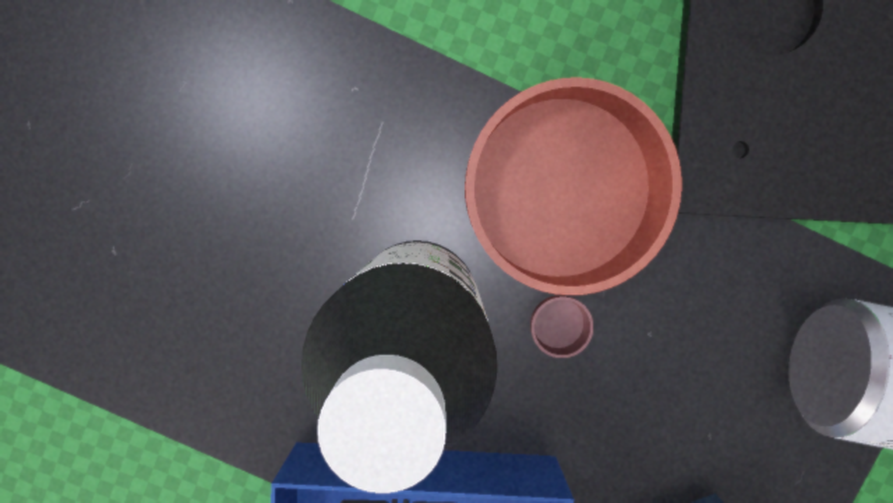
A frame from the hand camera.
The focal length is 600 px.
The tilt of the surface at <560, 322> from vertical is 90°.
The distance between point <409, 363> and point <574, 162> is 0.191 meters.
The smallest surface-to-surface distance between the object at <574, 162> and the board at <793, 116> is 0.006 meters.
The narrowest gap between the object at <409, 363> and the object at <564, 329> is 0.028 meters.
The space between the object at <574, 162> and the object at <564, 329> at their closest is 0.005 meters.
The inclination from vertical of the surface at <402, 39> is 87°.
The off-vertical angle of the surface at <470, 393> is 28°.
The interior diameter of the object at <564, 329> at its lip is 0.029 meters.
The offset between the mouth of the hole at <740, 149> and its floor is 0.004 meters.
